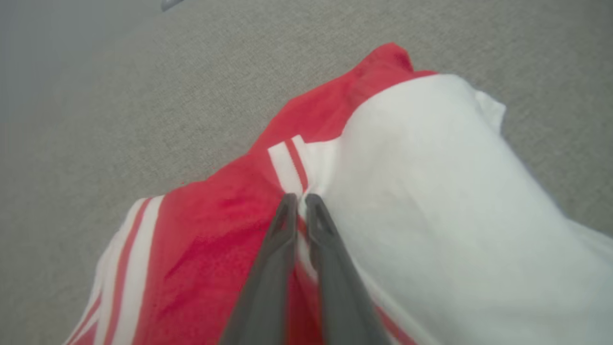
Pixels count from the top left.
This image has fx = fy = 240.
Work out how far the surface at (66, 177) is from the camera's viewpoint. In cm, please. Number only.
13.2
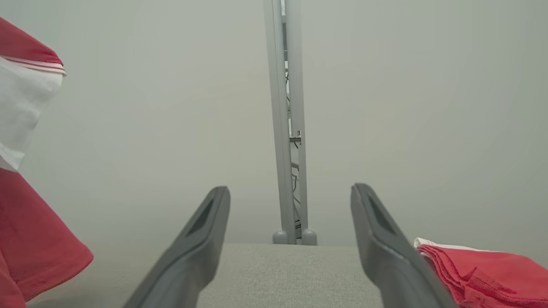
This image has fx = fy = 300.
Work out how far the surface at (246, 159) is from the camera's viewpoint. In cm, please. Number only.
74.9
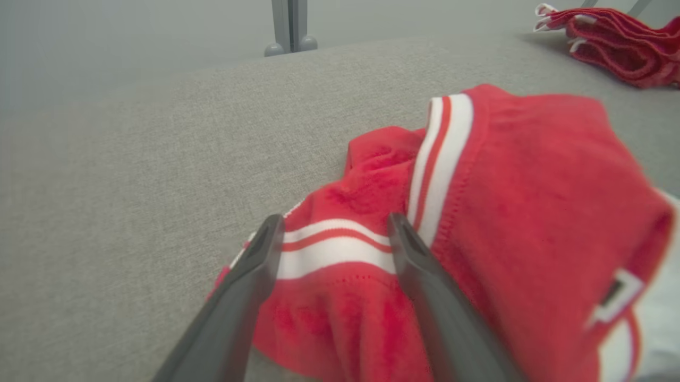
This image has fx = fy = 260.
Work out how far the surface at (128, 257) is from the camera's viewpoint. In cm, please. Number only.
12.0
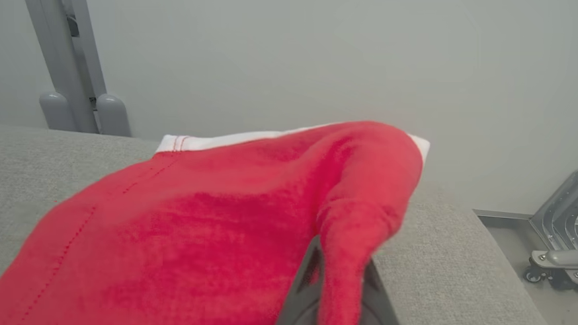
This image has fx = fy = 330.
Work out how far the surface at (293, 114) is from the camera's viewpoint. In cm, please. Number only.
57.6
